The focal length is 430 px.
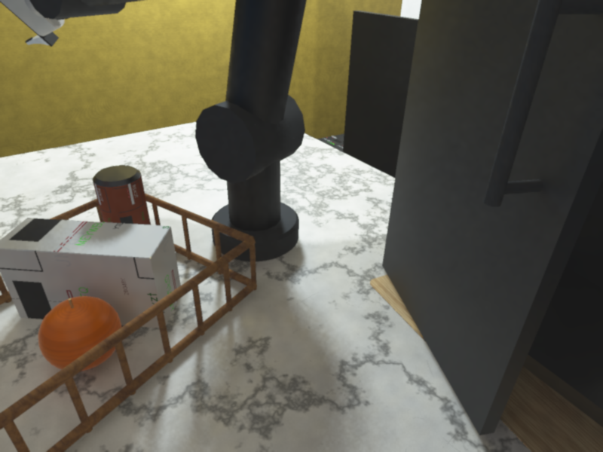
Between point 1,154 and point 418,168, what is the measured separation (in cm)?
261.3

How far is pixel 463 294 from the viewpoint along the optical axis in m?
0.38

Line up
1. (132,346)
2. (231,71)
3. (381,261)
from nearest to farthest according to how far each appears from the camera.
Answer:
(132,346)
(231,71)
(381,261)

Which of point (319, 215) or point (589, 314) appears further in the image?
point (319, 215)

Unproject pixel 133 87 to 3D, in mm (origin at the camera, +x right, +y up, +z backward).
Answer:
(-987, 819, -2532)

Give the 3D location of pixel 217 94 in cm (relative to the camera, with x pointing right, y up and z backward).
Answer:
(-55.0, 86.1, -281.5)

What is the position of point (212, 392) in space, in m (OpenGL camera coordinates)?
(-0.084, -0.157, -0.406)

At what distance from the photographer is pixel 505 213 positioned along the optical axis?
0.31m

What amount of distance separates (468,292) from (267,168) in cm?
28.5

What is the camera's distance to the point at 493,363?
0.34 m

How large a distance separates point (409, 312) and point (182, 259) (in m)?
0.30

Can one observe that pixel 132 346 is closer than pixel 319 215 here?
Yes

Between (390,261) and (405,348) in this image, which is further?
(390,261)

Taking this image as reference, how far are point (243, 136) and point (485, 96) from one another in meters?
0.26

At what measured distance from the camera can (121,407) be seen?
0.39m

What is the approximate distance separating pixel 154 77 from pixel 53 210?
83.62 inches

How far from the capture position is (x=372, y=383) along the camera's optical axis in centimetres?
41.8

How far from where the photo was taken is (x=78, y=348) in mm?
388

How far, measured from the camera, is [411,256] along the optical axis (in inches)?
18.76

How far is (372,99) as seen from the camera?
4.090ft

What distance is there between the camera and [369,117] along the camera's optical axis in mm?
1279

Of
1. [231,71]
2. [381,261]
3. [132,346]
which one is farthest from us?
[381,261]

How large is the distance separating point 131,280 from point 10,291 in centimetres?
14.2
